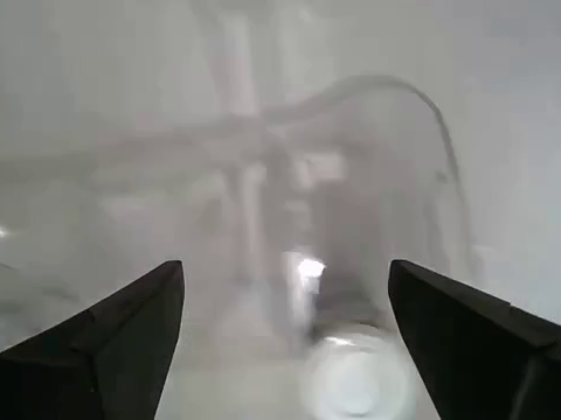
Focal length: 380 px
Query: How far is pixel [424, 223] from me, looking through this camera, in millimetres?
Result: ~283 millimetres
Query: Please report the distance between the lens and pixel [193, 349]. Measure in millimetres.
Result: ~313 millimetres
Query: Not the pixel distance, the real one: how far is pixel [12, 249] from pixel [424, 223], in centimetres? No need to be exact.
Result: ~36 centimetres
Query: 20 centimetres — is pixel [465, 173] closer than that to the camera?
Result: no
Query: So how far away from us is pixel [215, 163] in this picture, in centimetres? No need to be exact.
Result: ~30 centimetres
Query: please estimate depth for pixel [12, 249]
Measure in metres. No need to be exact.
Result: ~0.33 metres
